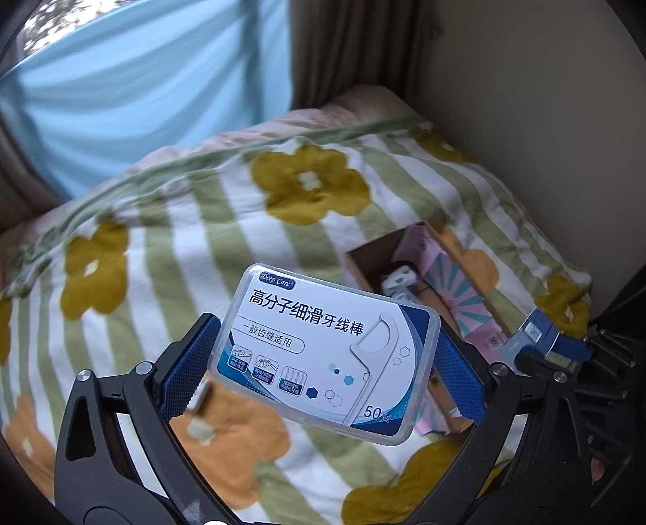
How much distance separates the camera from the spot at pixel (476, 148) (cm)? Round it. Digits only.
76

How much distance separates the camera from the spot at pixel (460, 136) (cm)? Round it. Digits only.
80

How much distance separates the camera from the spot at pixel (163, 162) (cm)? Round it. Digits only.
53

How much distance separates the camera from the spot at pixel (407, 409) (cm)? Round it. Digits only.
7

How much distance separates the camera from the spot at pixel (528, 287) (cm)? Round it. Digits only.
44

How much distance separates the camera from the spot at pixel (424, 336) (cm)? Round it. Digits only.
8

